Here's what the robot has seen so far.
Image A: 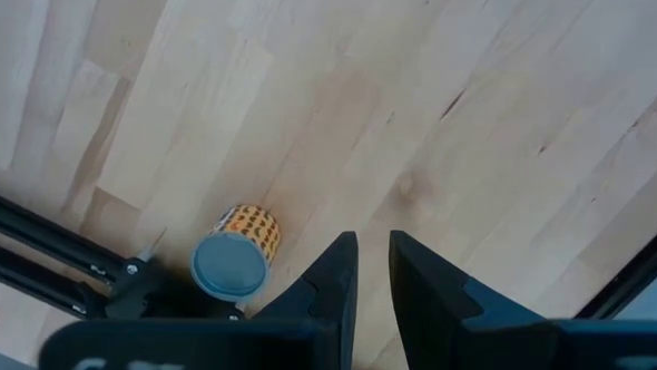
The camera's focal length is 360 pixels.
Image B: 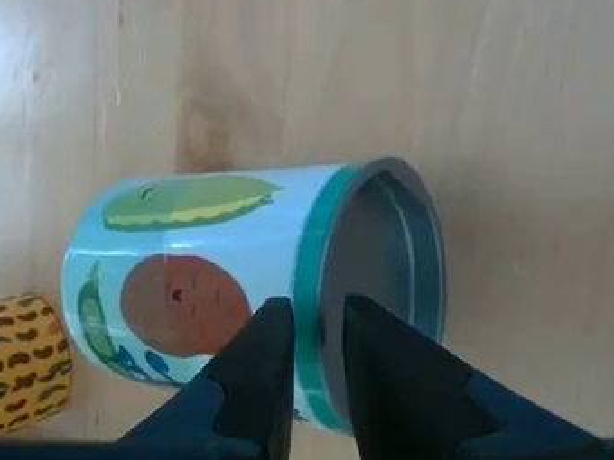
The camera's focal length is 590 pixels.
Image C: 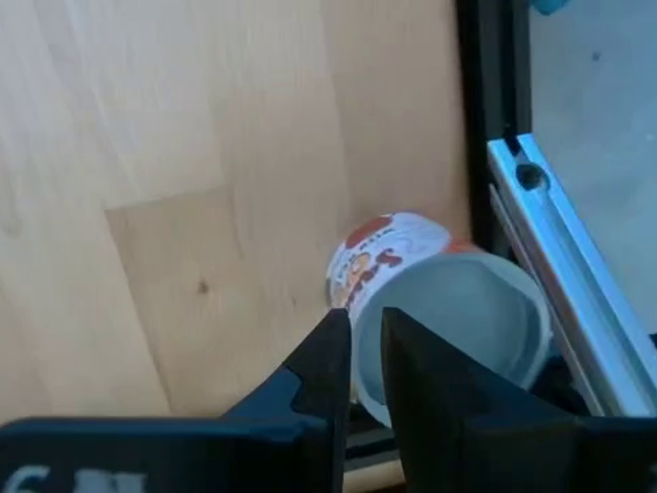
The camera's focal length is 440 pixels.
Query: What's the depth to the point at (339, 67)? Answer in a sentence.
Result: The range from the camera to the point at (339, 67) is 16.4 cm.
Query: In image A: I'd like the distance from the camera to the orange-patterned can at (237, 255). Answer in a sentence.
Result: The camera's distance to the orange-patterned can at (237, 255) comes out to 29.4 cm.
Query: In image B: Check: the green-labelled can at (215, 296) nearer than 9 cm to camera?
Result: nope
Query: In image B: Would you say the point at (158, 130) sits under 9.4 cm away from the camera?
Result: nope
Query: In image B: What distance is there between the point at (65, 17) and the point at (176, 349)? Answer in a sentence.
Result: Measured in 3D, the distance from the point at (65, 17) to the point at (176, 349) is 20.2 cm.
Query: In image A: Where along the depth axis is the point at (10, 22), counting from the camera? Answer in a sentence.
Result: Judging by eye, the point at (10, 22) is 29.8 cm from the camera.
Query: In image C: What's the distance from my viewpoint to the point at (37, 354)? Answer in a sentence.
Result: The point at (37, 354) appears at a camera distance of 17.8 cm.
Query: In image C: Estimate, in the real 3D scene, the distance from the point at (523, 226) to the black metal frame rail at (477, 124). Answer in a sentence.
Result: The straight-line distance between the point at (523, 226) and the black metal frame rail at (477, 124) is 4.4 cm.
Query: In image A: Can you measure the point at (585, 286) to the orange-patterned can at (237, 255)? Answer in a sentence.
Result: The estimated distance from the orange-patterned can at (237, 255) to the point at (585, 286) is 33.2 cm.
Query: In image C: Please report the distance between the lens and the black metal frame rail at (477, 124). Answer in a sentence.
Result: The depth of the black metal frame rail at (477, 124) is 17.6 cm.
